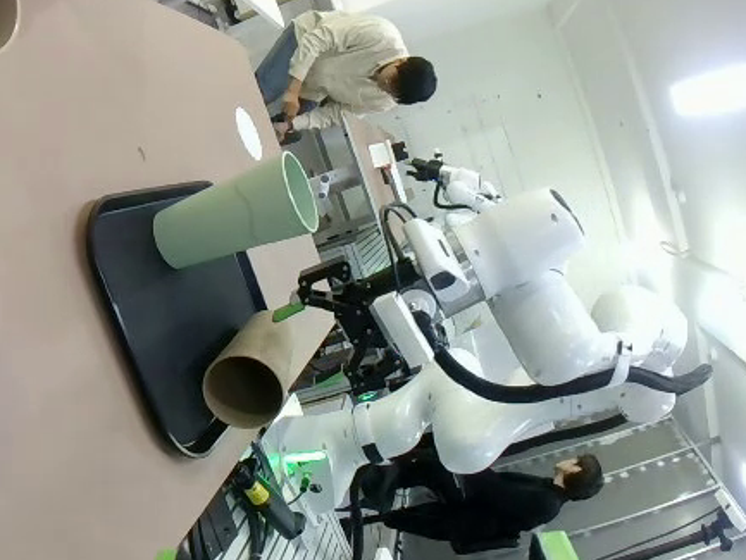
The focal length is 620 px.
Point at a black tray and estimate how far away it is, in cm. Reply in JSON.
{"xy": [173, 317], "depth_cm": 62.6}
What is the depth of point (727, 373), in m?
3.538
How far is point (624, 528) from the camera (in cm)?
378.3
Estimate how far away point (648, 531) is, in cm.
364.8
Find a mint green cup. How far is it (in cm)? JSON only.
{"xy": [264, 205], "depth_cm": 58.4}
